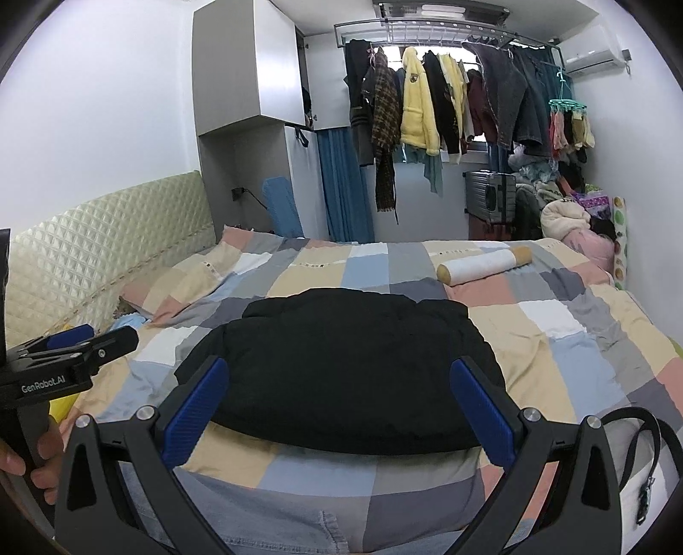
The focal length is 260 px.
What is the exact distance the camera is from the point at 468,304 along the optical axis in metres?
0.66

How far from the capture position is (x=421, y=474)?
285mm

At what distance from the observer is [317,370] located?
359mm

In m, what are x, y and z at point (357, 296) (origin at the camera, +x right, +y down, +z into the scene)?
(0.039, 0.029, 0.511)

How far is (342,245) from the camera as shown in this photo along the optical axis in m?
1.24

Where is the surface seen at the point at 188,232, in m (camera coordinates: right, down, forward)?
(-0.820, -0.266, 1.263)

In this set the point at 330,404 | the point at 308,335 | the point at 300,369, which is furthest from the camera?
the point at 308,335

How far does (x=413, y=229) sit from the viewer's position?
2561 mm

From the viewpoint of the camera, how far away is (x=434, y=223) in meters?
2.49

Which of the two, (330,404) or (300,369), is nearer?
(330,404)

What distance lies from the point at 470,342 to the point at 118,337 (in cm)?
46.8

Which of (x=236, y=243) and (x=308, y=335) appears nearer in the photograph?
(x=308, y=335)

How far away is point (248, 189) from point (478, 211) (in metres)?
1.89

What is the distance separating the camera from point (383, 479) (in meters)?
0.29

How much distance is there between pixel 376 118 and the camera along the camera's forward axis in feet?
4.06

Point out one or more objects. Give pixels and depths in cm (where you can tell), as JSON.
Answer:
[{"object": "rack", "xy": [442, 26]}, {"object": "black hooded garment", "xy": [342, 372], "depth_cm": 35.3}, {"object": "black belt", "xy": [656, 442]}]

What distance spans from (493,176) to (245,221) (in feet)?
6.39

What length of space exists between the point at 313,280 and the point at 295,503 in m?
0.74
